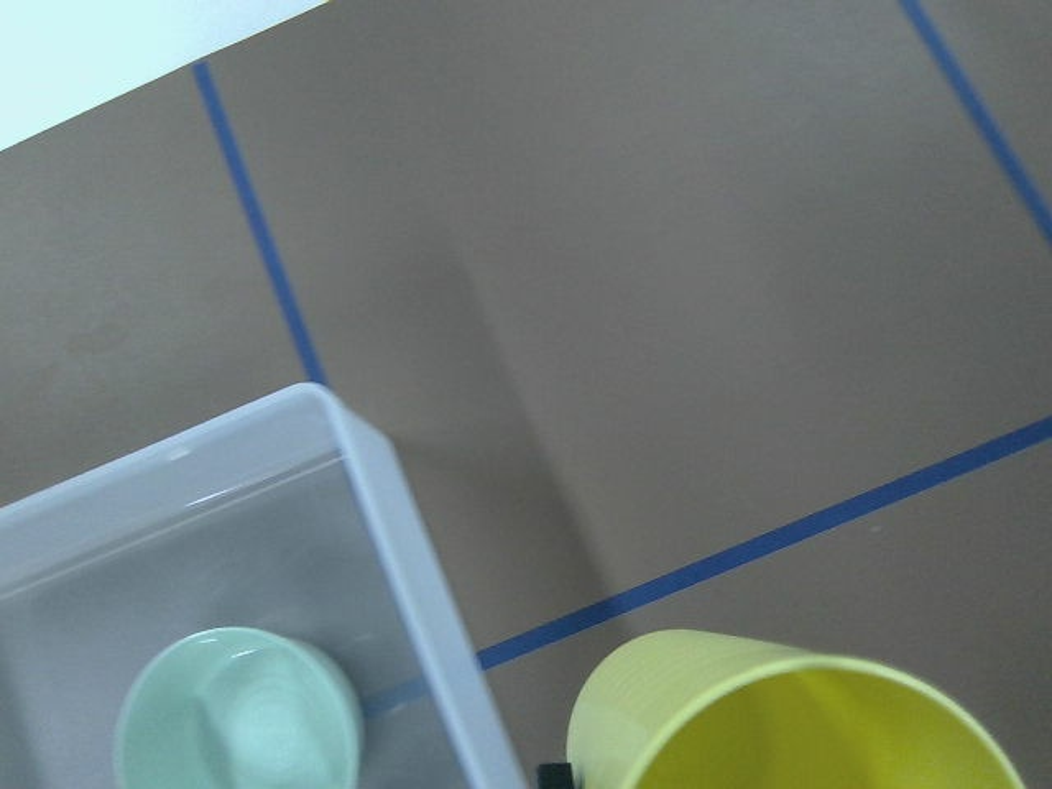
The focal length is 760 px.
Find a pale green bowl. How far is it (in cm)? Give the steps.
Location: (239, 724)
Edge pixels: (122, 707), (359, 707)
Size in the image = 359 − 122 = 237 px
Real size ≈ 11.8 cm
Depth = focal length × real size / size in the image = 760 × 11.8 / 237 = 37.8 cm
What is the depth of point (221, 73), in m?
0.470
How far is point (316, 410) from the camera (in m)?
0.343
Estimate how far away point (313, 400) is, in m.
0.328
